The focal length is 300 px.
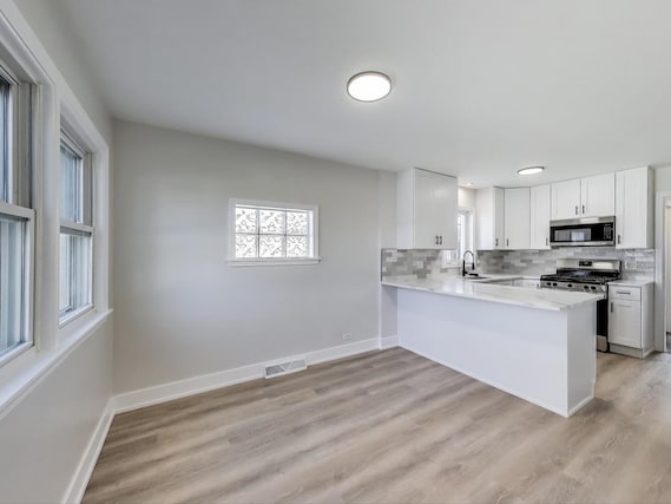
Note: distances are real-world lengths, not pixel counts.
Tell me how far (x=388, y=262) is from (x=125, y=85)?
10.2 ft

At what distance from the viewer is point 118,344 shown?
2.53 meters

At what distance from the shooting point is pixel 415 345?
3752 millimetres

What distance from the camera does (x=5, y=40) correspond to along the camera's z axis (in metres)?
1.04

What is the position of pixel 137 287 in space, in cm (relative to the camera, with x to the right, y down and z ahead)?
(-163, 29, 257)

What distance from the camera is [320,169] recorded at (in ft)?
11.3

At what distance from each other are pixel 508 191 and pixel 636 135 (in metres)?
2.29

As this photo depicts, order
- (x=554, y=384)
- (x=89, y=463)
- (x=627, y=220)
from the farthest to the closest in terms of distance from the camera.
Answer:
(x=627, y=220)
(x=554, y=384)
(x=89, y=463)

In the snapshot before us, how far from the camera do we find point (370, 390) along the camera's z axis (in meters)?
2.78

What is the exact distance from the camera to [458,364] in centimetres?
318

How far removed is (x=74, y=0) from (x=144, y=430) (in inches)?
101

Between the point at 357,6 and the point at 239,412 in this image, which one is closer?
the point at 357,6

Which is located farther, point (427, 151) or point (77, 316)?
point (427, 151)

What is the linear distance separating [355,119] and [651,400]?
3.46 meters

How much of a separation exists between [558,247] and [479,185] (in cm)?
151

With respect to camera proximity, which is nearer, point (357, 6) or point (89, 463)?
point (357, 6)

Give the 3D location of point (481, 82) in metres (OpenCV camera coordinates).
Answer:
(0.93, -1.07, 1.85)

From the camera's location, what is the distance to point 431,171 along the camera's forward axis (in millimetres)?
3942

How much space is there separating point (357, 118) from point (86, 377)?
250 cm

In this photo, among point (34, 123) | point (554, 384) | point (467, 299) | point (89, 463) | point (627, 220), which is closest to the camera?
point (34, 123)

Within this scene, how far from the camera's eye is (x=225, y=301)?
293cm

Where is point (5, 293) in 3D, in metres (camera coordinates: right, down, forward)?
(-1.24, 0.16, 1.20)

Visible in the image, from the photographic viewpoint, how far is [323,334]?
350 cm
